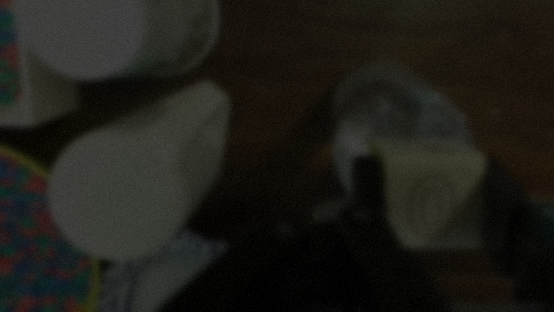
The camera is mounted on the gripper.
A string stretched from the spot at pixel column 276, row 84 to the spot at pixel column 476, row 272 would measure 215 millimetres.
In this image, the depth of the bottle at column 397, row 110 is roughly 220 millimetres.
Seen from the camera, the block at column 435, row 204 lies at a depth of 157 millimetres.
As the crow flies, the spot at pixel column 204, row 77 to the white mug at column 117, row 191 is 120 millimetres.
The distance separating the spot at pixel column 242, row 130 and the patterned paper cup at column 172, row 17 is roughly 118 millimetres.
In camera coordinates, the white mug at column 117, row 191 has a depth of 304 millimetres.
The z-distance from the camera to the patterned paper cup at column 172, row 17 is 300 millimetres.
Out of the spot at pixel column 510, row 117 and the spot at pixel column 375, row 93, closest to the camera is the spot at pixel column 375, row 93.
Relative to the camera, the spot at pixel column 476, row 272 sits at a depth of 406 millimetres.
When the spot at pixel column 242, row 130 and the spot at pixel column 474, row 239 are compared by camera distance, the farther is the spot at pixel column 242, row 130.
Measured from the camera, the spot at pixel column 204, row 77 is 389 millimetres away.
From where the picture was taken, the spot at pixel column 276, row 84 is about 385 millimetres away.
